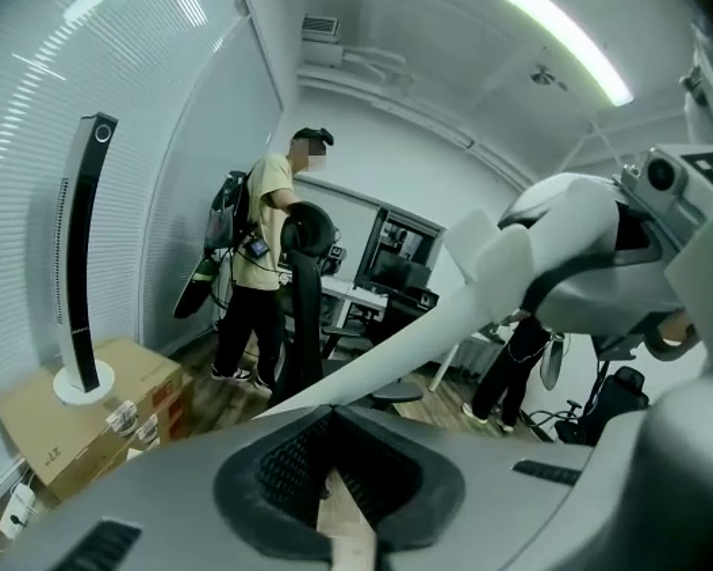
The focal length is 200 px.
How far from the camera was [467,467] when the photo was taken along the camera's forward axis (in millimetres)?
42

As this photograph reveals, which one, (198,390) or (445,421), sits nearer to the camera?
(198,390)

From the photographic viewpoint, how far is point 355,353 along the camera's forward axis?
7.672 feet

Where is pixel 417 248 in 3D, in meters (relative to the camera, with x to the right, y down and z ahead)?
(0.817, -0.505, 2.702)

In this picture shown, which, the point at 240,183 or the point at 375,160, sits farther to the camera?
the point at 375,160

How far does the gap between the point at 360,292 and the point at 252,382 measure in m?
1.285

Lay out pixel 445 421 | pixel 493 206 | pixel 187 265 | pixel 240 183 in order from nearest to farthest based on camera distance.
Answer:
pixel 240 183, pixel 187 265, pixel 445 421, pixel 493 206

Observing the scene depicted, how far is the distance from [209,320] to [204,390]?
896 mm

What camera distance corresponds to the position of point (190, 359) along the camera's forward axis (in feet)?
3.867

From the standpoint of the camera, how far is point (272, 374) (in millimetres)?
1228

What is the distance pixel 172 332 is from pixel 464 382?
348.0 cm

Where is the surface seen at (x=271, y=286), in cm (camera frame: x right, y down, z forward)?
(-46.4, -0.1, 105.2)

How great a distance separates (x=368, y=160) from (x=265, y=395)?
261.0 centimetres

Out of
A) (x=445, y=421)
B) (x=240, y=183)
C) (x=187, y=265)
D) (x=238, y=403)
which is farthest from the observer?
(x=445, y=421)

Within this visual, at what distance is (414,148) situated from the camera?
228.1cm

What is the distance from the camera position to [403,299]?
164.7cm

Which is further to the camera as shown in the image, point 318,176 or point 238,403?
point 318,176

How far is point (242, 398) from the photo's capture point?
3.546 feet

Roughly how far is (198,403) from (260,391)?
43.6 cm

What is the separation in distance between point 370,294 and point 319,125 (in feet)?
6.866

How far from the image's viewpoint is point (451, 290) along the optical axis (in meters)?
2.603

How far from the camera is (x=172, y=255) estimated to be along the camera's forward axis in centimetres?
100.7

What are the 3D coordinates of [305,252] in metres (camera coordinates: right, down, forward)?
(-0.156, -0.103, 0.610)
